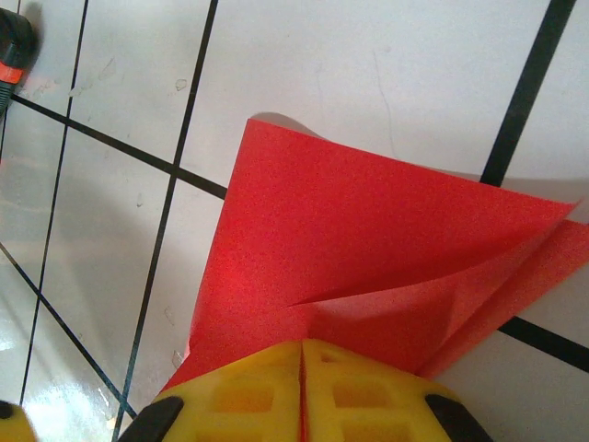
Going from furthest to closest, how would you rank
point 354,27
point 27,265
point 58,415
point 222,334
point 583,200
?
point 27,265 → point 58,415 → point 222,334 → point 354,27 → point 583,200

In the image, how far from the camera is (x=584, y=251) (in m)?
0.062

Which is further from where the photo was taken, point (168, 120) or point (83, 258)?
point (83, 258)

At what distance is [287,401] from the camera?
0.204 ft

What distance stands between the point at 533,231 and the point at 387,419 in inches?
1.63

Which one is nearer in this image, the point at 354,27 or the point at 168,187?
the point at 354,27

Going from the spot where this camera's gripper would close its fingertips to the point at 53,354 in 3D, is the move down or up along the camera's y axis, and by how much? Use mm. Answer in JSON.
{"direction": "down", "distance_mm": 35}

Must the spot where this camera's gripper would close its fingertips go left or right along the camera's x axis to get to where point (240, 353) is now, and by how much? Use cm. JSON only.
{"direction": "left", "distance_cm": 1.8}

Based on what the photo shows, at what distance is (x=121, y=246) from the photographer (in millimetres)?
154

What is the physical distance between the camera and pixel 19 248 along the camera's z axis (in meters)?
0.228

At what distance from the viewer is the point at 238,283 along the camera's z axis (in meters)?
0.109

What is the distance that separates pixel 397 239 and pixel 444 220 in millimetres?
11

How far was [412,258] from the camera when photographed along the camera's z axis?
3.05 inches

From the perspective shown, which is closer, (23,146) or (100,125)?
(100,125)

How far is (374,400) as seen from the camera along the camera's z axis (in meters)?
0.071

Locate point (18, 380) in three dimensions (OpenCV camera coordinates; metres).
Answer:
(-0.172, 0.097, 0.225)

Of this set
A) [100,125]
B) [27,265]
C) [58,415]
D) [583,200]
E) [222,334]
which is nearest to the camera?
[583,200]

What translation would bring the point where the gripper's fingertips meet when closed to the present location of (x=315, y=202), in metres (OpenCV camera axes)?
(0.003, -0.040, 0.000)

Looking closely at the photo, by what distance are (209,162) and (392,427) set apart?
3.68 inches

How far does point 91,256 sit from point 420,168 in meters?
0.155

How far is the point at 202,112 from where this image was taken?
12.3cm

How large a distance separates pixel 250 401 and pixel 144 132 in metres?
0.114

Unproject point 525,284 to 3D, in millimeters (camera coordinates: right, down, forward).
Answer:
(43, 11, 66)

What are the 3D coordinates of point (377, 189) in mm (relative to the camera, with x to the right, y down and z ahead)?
(19, -8, 84)

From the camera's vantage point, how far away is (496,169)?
0.071 metres

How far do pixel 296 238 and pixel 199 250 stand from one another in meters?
0.043

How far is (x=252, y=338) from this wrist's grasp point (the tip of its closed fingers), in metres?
0.019
